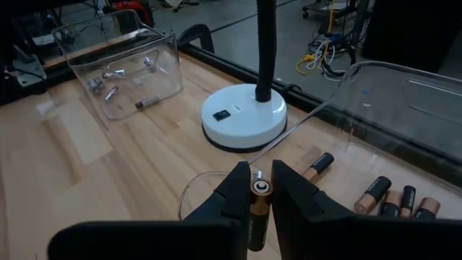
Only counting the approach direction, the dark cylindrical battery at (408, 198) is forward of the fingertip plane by 3.6 in.
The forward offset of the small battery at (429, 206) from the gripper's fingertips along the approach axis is 3.3 in.
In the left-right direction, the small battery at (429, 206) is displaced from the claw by 6.8 in to the right.
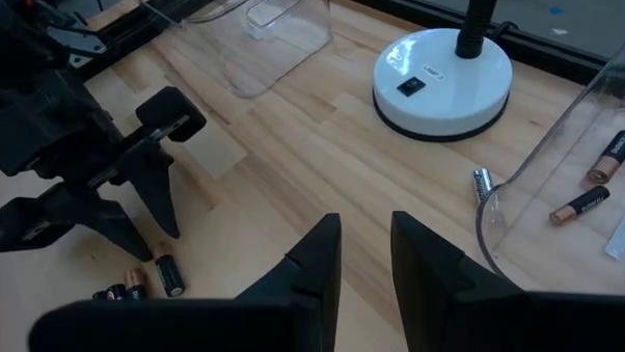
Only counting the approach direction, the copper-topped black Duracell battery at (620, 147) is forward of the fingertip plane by 5.5 in.
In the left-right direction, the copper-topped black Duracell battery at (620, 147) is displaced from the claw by 8.1 in to the right.
